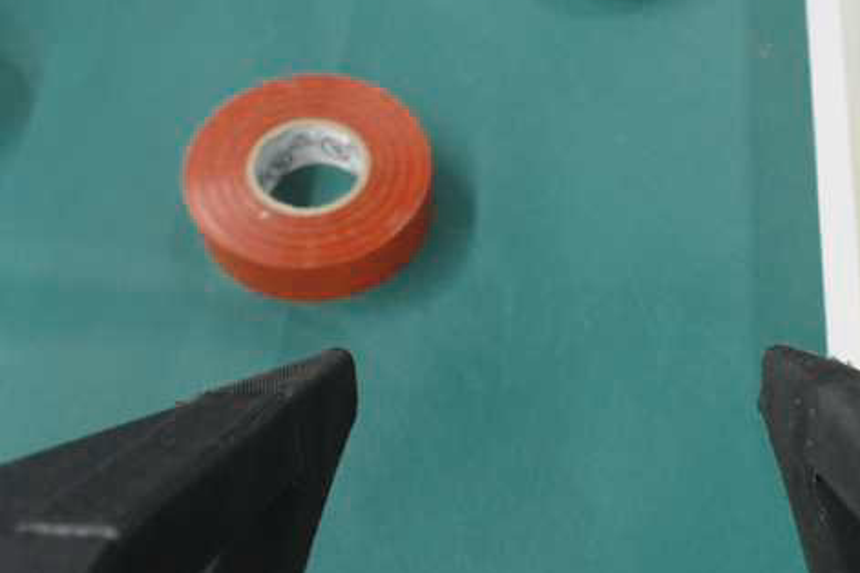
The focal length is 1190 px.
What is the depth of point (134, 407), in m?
0.33
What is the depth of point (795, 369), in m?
0.14
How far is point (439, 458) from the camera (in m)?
0.33
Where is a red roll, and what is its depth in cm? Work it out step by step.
Position in the image: (294, 252)
Edge pixels: (185, 187), (430, 187)
Apparent span = 430 − 185 = 245 px
Real span ≈ 7.1 cm
Depth = focal length × real span / apparent span = 1190 × 7.1 / 245 = 34.5 cm
